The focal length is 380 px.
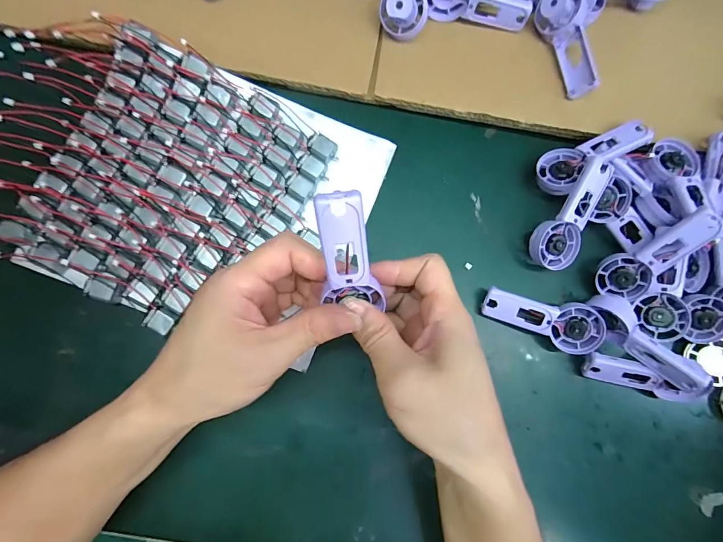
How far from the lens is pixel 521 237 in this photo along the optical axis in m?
0.330

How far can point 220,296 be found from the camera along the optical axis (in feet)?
0.682

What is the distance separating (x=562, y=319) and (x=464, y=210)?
0.122 m

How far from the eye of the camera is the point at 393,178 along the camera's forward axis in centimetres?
33.4

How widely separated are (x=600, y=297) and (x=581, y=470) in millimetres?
144

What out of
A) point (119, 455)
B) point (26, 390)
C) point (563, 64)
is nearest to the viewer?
point (119, 455)

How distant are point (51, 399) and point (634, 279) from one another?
1.524 ft

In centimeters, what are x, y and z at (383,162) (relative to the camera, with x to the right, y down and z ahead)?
(2.0, -9.6, 33.6)

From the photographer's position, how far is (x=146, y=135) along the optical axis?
1.037ft

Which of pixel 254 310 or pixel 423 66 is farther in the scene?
pixel 423 66

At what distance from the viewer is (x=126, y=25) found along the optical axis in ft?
1.013

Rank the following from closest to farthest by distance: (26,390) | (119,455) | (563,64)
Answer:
(119,455), (26,390), (563,64)

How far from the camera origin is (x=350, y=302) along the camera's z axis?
22.4cm

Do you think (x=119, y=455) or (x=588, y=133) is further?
(x=588, y=133)

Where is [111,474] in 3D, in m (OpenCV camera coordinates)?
(-0.136, 0.112, 0.212)

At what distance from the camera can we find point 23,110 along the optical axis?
0.302 m

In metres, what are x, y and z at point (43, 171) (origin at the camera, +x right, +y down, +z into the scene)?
(-0.244, -0.076, 0.306)

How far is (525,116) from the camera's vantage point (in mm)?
323

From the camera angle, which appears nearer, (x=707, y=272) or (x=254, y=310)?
(x=254, y=310)

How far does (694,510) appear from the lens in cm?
29.4

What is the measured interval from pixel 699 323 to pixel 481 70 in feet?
0.931

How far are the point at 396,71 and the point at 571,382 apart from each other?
309 millimetres

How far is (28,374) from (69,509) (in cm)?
13.1
